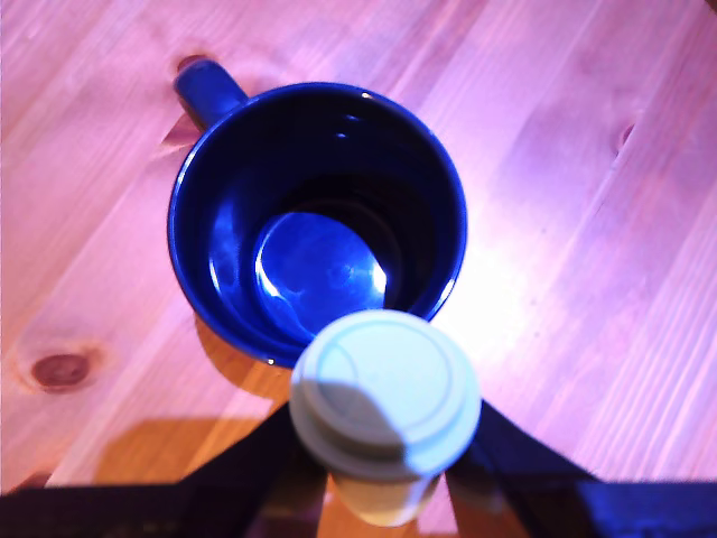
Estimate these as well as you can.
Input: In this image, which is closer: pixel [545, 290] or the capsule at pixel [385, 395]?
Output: The capsule at pixel [385, 395]
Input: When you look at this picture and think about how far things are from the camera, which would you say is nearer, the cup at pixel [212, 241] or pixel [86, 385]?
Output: The cup at pixel [212, 241]
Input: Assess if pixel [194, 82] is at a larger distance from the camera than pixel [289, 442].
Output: Yes
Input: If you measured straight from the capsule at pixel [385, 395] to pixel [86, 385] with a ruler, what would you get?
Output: Roughly 18.4 centimetres
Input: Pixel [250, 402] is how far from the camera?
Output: Roughly 22.1 centimetres
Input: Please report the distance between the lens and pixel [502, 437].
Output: Roughly 9.3 centimetres
